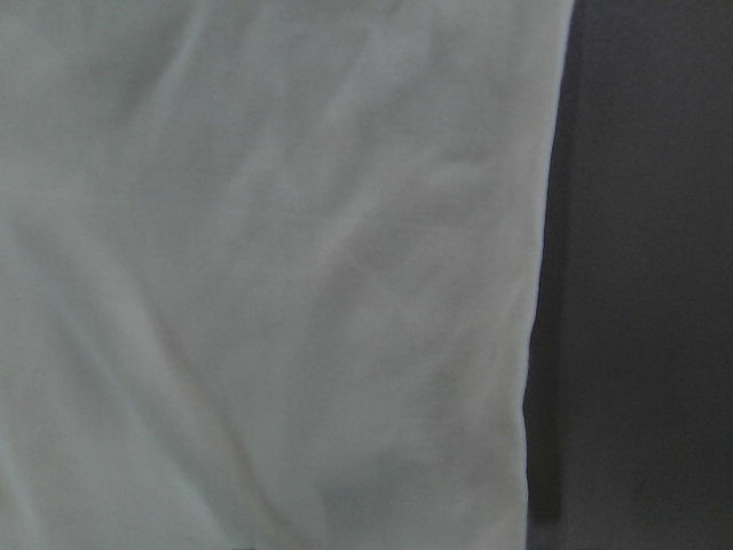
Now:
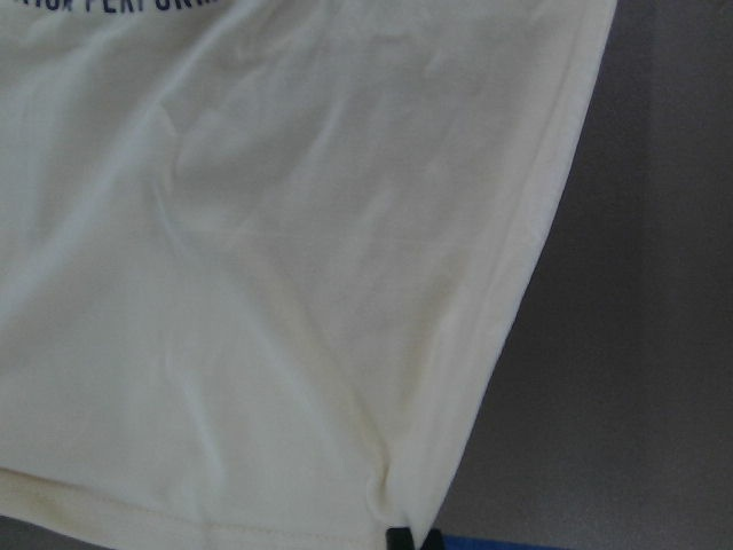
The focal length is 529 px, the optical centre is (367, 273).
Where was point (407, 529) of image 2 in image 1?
out of view
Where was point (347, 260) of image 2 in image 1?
[215, 242]
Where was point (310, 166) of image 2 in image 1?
[162, 107]
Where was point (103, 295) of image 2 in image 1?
out of view
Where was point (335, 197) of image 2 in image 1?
[197, 153]
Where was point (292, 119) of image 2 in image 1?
[135, 37]
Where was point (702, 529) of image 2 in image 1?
out of view
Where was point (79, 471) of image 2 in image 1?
out of view
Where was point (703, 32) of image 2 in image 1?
out of view
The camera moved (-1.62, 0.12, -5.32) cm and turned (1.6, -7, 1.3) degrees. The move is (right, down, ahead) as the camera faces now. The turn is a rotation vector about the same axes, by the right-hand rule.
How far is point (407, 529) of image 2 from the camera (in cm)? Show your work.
Same point in image 1: out of view, so can't triangulate
Depth ≈ 17.2 cm
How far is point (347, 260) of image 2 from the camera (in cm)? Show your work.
Same point in image 1: (215, 242)
Lens distortion: small
With the camera's turn undone = (215, 242) rotated by (-1.6, 7, -1.3) degrees = (283, 260)
Parallax in x = 283 − 347 = -64 px
Pixels from centre = 283 − 367 = -84 px
Depth = (focal length × move right − pixels from centre × move ahead) ÷ parallax = (529 × (-1.62) − (-84) × (-5.32)) ÷ (-64) = (-856.98 − 446.88) ÷ (-64) = -1303.86 ÷ (-64) = 20.4 cm
